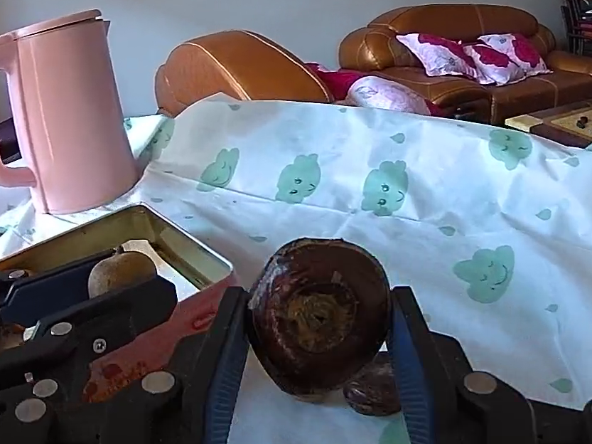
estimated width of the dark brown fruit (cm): 3.6
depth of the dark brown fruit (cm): 10.4
